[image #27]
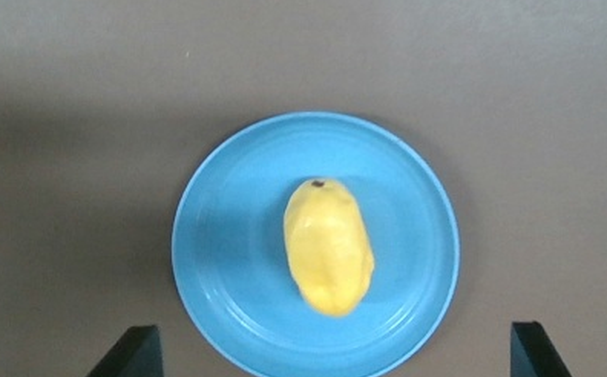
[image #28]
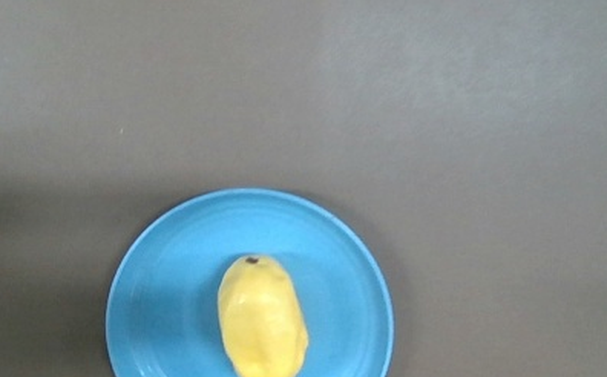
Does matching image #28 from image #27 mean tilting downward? no
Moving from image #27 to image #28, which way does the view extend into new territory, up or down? up
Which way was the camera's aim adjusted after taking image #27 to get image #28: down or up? up
